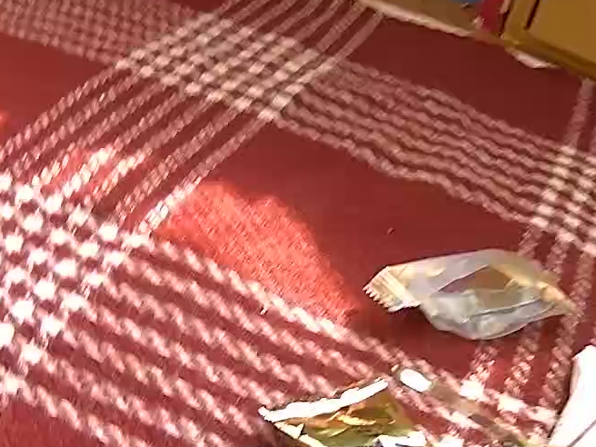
Query: Which way should the red plaid cloth at 24,234 be pushed to move it toward the middle of the photo, right or left?
Result: Right
Query: If the robot shifts sideways to the camera's right, does it go toward or away from the silver snack packet at 469,293?
Result: Toward
